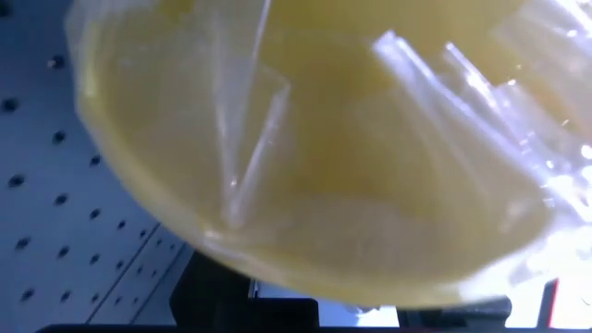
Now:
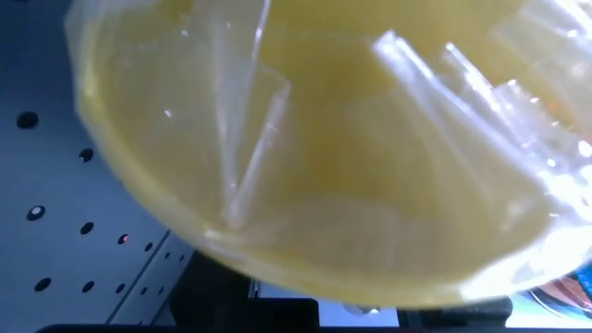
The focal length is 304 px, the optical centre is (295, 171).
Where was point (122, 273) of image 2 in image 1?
[121, 252]
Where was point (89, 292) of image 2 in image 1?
[96, 264]
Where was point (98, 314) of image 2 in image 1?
[102, 284]
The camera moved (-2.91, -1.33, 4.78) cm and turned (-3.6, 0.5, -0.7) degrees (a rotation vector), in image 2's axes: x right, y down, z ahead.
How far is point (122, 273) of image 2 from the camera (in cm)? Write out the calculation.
Same point in image 1: (121, 252)
Lens distortion: small
With the camera's turn undone = (121, 252) rotated by (3.6, -0.5, 0.7) degrees = (119, 230)
Parallax in y = 230 - 273 = -43 px
Pixels from centre = 230 - 171 = 59 px
Depth = (focal length · move down - pixels from centre · move ahead) / parallax = (304 · (-1.33) - 59 · 4.78) / (-43) = (-404.32 - 282.02) / (-43) = -686.34 / (-43) = 16.0 cm
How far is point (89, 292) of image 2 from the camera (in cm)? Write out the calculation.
Same point in image 1: (96, 264)
Lens distortion: small
With the camera's turn undone = (96, 264) rotated by (3.6, -0.5, 0.7) degrees = (95, 242)
Parallax in y = 242 - 292 = -50 px
Pixels from centre = 242 - 171 = 71 px
Depth = (focal length · move down - pixels from centre · move ahead) / parallax = (304 · (-1.33) - 71 · 4.78) / (-50) = (-404.32 - 339.38) / (-50) = -743.7 / (-50) = 14.9 cm
